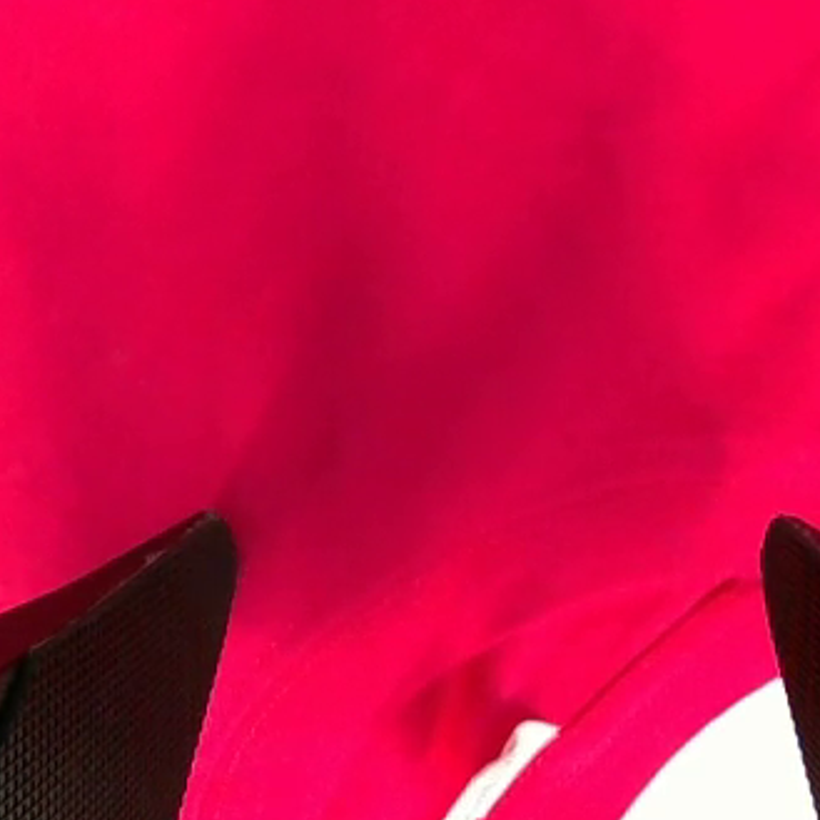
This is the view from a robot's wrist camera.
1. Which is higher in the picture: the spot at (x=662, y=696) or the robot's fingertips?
The robot's fingertips
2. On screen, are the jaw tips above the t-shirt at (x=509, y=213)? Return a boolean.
False
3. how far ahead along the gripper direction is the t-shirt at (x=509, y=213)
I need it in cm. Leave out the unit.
3.4
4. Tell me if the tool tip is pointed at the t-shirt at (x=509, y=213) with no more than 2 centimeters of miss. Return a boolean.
False
